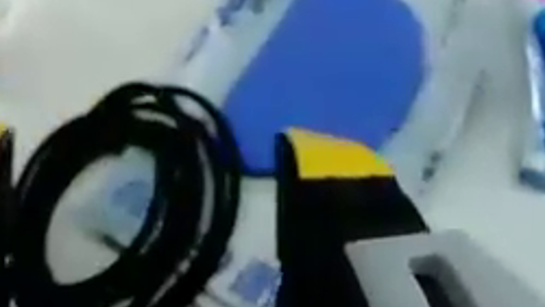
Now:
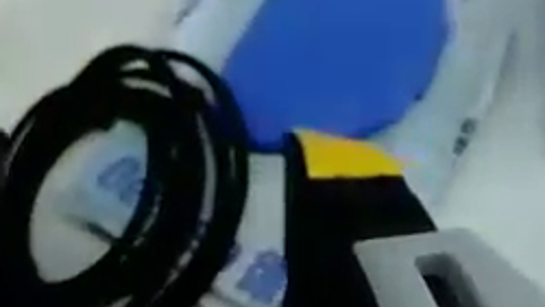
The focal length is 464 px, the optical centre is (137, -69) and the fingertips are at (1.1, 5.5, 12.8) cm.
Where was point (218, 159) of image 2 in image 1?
[216, 181]
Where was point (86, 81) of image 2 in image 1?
[100, 113]
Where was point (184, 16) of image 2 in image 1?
[190, 56]
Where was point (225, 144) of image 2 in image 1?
[222, 169]
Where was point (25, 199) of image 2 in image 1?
[42, 214]
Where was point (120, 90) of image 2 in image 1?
[132, 121]
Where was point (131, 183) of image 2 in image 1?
[140, 201]
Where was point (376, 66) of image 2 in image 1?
[358, 102]
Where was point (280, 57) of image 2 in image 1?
[275, 94]
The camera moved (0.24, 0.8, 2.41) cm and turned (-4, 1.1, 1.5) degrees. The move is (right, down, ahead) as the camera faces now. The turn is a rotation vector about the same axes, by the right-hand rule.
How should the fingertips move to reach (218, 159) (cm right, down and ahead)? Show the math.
Same point in image 1: (216, 181)
Lens distortion: too large to triangulate
Depth ≈ 13.3 cm
Right of the camera ≈ 2.6 cm
Down from the camera ≈ 7.3 cm
From the fingertips = (right, down, depth) - fingertips = (2.6, 7.3, 13.3) - (1.1, 5.5, 12.8) = (1.5, 1.8, 0.5) cm
Between the fingers? maybe
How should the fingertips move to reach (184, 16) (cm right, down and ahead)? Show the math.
Same point in image 1: (190, 56)
Lens distortion: small
Corrected for the turn = (190, 56) rotated by (4, -1.1, -1.5) degrees = (183, 20)
Disparity in y = 20 - 16 = 4 px, too small to triangulate
Depth ≈ 19.4 cm
Right of the camera = (x - centre x) × depth / focal length = (184 - 137) × 19.4 / 464 = 2.0 cm
Down from the camera = (y - centre y) × depth / focal length = (16 - (-69)) × 19.4 / 464 = 3.6 cm
From the fingertips = (right, down, depth) - fingertips = (2.0, 3.6, 19.4) - (1.1, 5.5, 12.8) = (0.9, -1.9, 6.6) cm
Between the fingers? no
